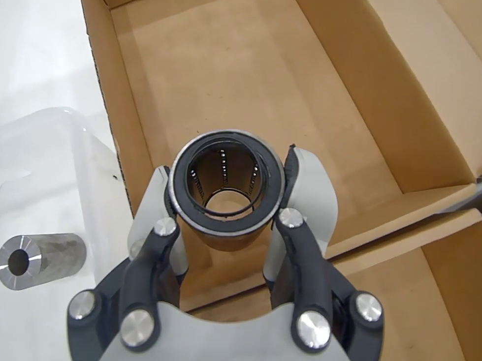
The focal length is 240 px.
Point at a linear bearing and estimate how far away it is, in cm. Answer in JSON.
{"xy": [229, 225], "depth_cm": 9.7}
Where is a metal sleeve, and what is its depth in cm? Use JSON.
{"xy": [40, 260], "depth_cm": 15.5}
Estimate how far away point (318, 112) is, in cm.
21.7
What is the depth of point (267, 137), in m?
0.214
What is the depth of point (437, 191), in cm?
15.3
